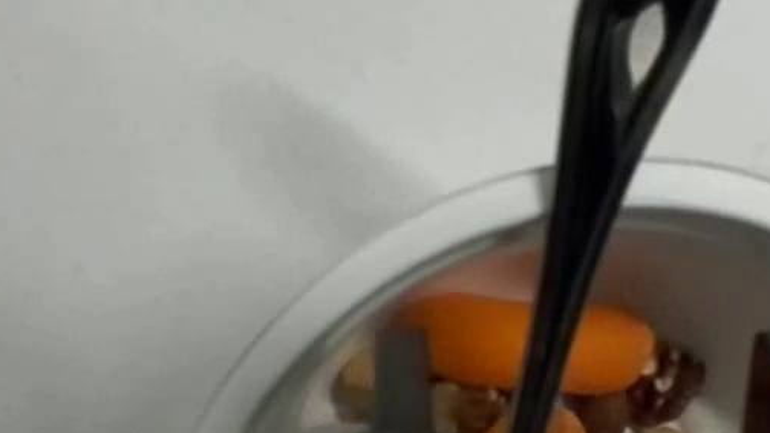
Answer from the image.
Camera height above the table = 22.7 cm
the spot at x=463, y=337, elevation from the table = 2.4 cm
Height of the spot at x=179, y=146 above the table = 0.0 cm
